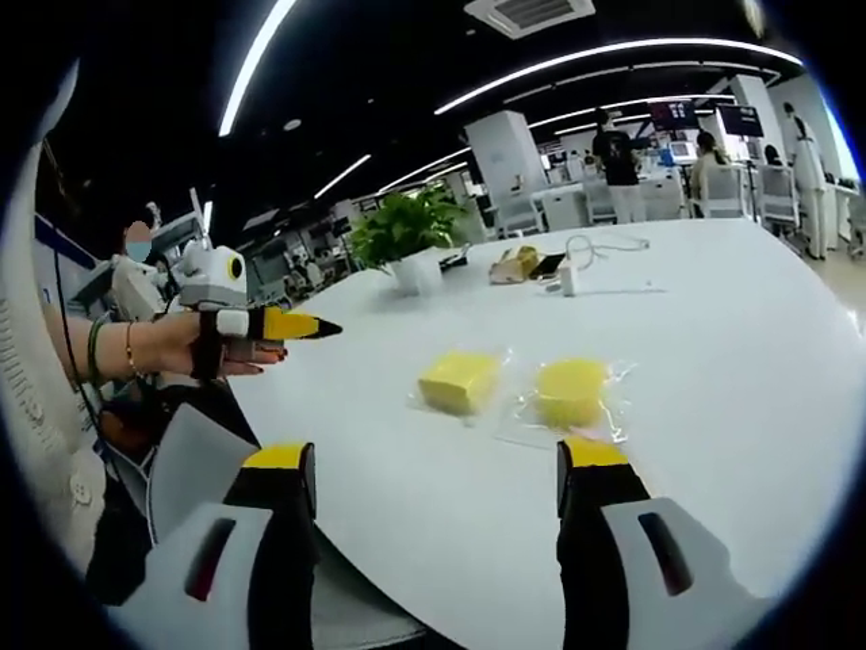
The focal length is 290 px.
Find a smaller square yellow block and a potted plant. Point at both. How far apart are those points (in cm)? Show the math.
Smaller square yellow block: pixel (458, 385), depth ≈ 34.4 cm
Potted plant: pixel (398, 236), depth ≈ 73.2 cm
Offset across the image ≈ 32.9 cm
Depth offset = 73.2 - 34.4 = 38.8 cm
Total distance = √(offset across the image² + depth offset²) = √(32.9² + 38.8²) = 50.9 cm
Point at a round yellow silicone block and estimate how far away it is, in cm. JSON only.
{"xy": [570, 385], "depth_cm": 27.1}
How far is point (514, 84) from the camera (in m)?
3.383
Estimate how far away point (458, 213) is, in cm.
86.9
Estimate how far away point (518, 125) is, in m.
4.330
